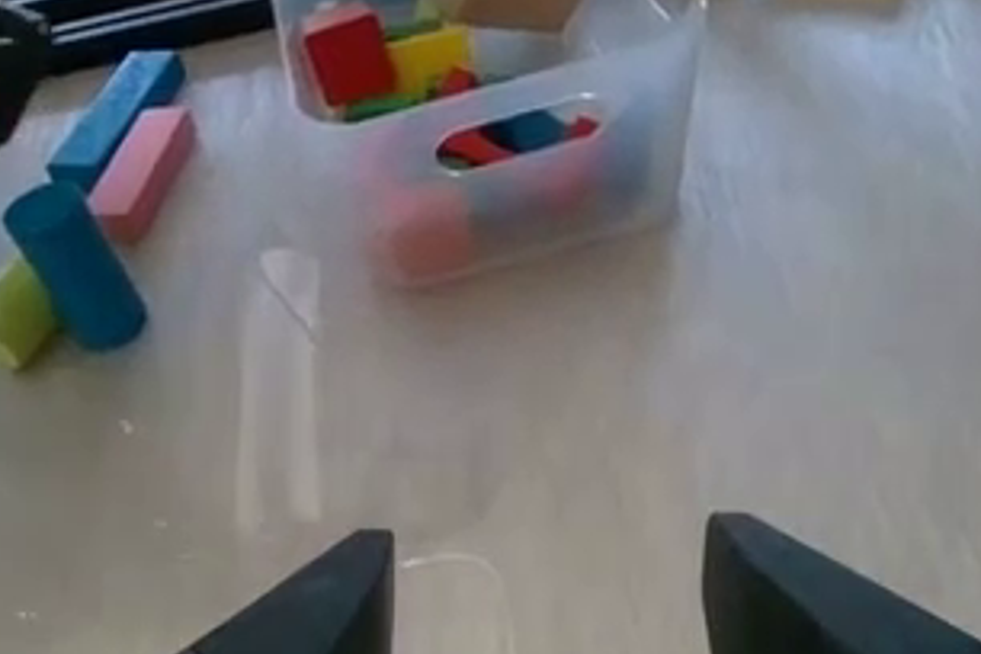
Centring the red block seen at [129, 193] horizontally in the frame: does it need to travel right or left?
Right.

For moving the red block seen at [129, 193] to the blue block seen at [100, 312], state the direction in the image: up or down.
Down.

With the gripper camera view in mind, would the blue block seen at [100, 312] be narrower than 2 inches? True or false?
True.

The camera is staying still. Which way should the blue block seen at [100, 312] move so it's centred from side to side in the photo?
Right.

